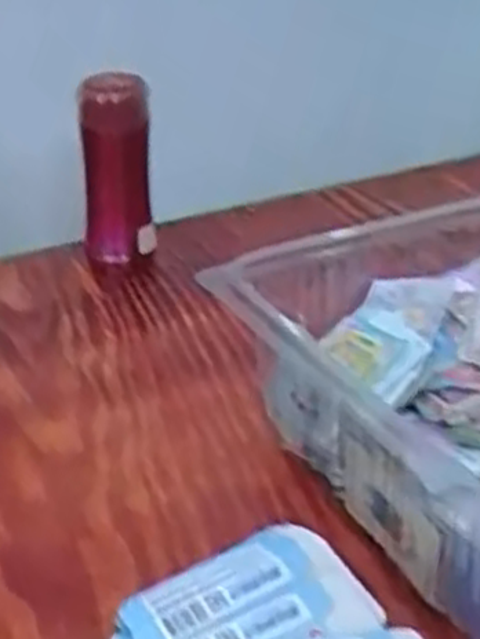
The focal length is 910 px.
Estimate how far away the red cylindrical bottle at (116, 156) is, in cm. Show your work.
Opposite edges: (111, 71), (122, 264)
Real span: about 18.3 cm
Span in pixels = sqrt((122 - 111)^2 + (264 - 71)^2) = 193 px
Depth = focal length * real span / span in pixels = 910 * 18.3 / 193 = 86.3 cm
